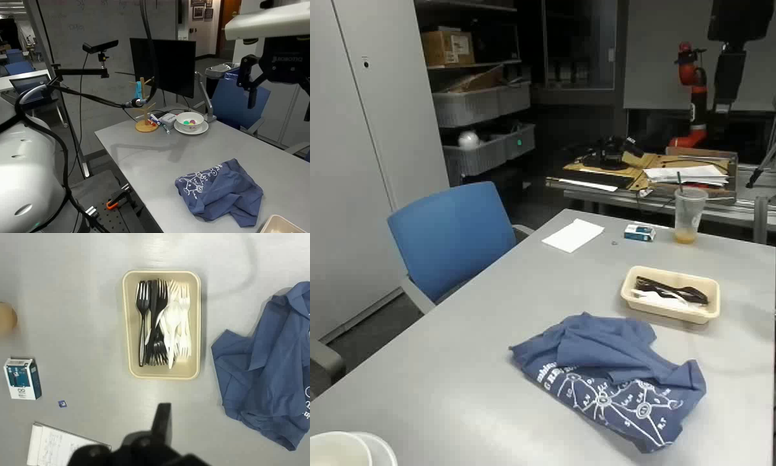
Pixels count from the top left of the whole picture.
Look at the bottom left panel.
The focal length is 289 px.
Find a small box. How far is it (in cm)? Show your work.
Position in the image: (20, 378)
Opposite edges: (18, 357), (26, 400)
Apparent span = √((26 - 18)² + (400 - 357)²) = 44 px
Physical span ≈ 10.4 cm
Distance = focal length · physical span / apparent span = 289 · 10.4 / 44 = 68.3 cm
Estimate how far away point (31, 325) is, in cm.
65.6
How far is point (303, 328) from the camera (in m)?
0.56
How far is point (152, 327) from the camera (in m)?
0.62
